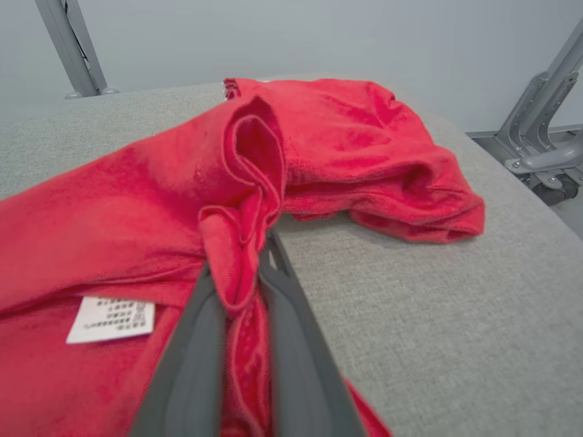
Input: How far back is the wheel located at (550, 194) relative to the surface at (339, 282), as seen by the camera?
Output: 573 millimeters
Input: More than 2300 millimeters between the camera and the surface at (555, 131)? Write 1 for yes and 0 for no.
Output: 0
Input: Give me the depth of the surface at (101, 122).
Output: 243 millimeters
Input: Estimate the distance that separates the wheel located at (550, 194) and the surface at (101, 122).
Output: 901 millimeters
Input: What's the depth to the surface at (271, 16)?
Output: 527 millimeters
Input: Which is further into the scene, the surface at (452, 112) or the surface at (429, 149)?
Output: The surface at (452, 112)
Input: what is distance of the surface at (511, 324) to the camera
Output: 159 millimeters
